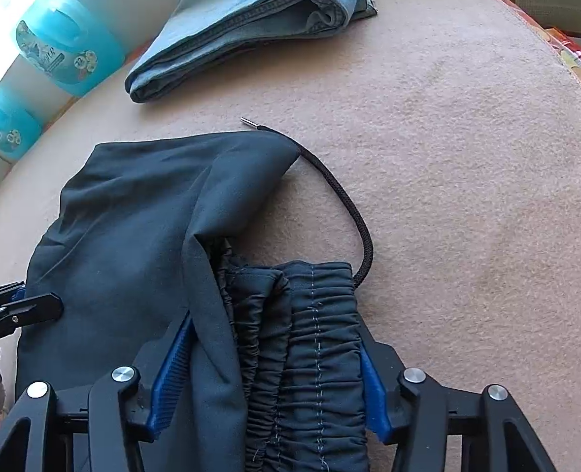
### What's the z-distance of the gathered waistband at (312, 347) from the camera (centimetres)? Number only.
9.7

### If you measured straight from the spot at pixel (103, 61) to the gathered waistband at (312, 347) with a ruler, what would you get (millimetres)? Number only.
553

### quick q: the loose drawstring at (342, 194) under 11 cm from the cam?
No

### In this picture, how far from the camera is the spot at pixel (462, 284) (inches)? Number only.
4.7

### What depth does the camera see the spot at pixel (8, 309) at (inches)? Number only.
5.7

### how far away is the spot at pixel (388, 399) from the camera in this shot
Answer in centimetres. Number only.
7.0

